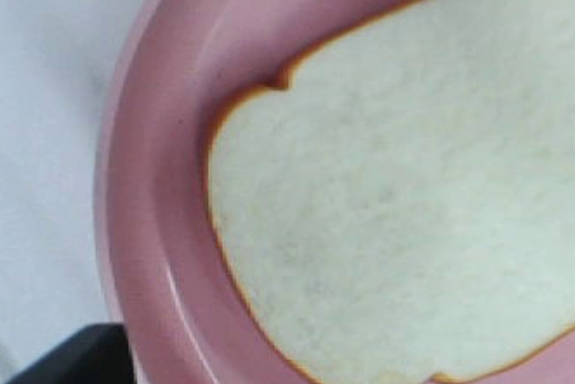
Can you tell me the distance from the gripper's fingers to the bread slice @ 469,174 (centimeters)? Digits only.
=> 10.6
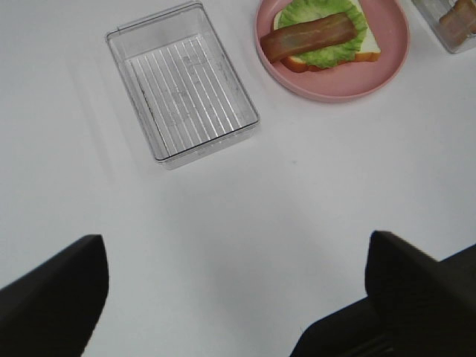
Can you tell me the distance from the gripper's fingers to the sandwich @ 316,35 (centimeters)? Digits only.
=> 43.1
